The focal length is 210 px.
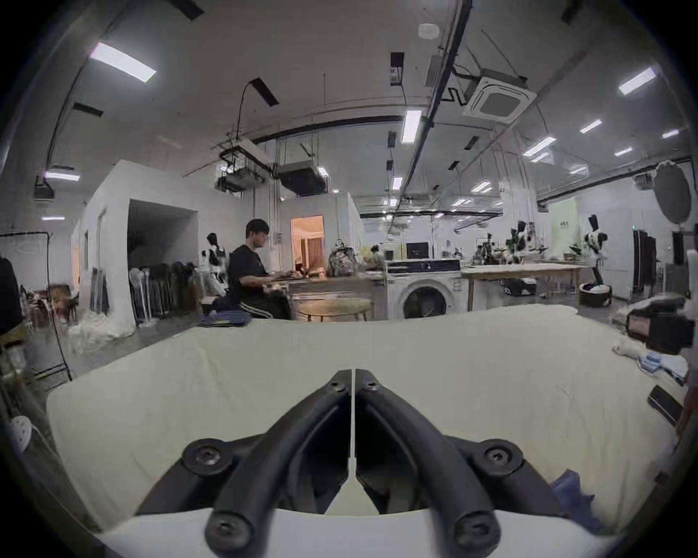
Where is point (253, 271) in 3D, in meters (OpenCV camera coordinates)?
(-0.828, -0.066, 1.672)

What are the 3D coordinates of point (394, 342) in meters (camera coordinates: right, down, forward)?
(0.171, 0.237, 0.746)

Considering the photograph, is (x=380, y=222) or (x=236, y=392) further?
(x=380, y=222)

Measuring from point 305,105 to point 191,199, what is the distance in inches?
137.58

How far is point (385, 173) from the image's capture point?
831.7 cm

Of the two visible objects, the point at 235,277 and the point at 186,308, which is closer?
the point at 235,277

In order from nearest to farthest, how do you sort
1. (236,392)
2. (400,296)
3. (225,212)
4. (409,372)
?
(236,392) < (409,372) < (400,296) < (225,212)

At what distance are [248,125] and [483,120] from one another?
703.0 centimetres

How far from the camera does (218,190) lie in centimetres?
470.5

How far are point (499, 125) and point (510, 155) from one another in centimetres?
110.4

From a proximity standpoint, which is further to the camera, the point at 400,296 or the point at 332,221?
the point at 332,221

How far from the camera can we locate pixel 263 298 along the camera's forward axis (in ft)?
5.509

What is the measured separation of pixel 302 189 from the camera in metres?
5.893

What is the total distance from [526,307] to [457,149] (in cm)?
860.4

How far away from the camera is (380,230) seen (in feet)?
28.156

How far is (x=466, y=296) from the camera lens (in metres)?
1.535

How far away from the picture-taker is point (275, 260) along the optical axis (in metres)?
6.298

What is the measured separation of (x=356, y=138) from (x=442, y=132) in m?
3.082

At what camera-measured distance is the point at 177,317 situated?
3234 millimetres

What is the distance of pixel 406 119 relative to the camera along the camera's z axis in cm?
298.7

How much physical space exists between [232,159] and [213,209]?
56.65 inches

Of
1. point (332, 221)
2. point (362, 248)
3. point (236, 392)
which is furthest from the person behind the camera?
point (362, 248)

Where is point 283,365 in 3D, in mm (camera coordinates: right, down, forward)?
(-202, 265, 584)
